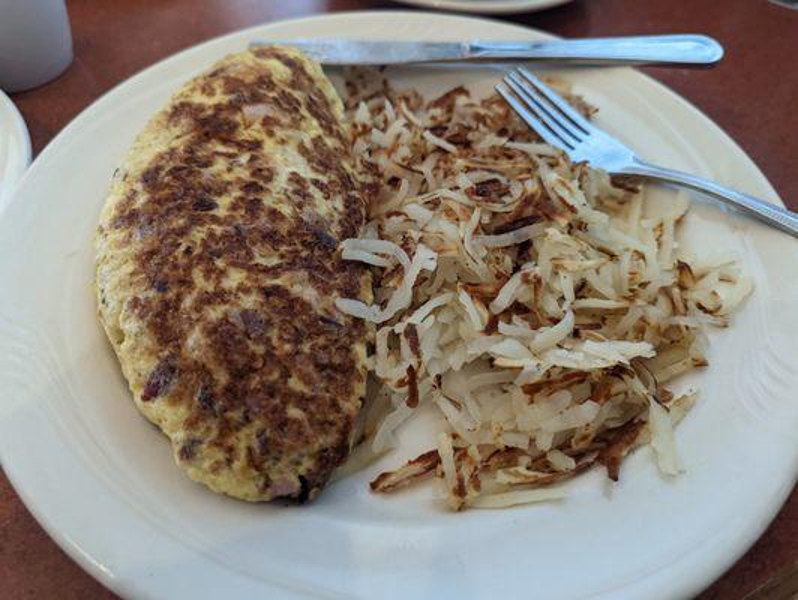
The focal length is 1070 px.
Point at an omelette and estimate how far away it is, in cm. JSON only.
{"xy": [240, 276], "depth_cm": 37.7}
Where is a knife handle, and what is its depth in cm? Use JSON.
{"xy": [608, 50], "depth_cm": 48.5}
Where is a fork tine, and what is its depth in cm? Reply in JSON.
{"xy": [528, 116], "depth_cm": 46.2}
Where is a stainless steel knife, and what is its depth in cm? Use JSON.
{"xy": [512, 48], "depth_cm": 48.8}
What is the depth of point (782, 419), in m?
0.36
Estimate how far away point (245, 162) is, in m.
0.41
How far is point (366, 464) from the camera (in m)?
0.38
